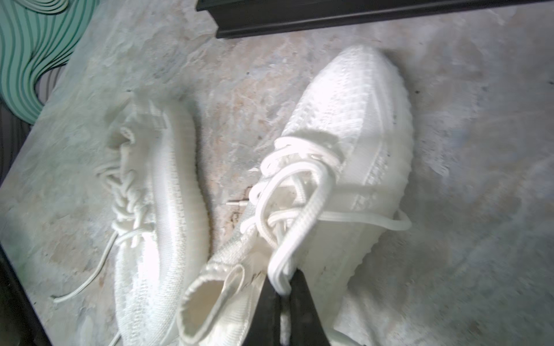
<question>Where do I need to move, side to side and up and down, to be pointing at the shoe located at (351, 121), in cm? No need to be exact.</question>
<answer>right 4 / up 6</answer>
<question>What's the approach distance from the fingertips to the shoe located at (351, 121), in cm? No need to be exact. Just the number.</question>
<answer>7</answer>
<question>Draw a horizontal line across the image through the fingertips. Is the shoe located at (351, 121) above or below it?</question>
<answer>above</answer>
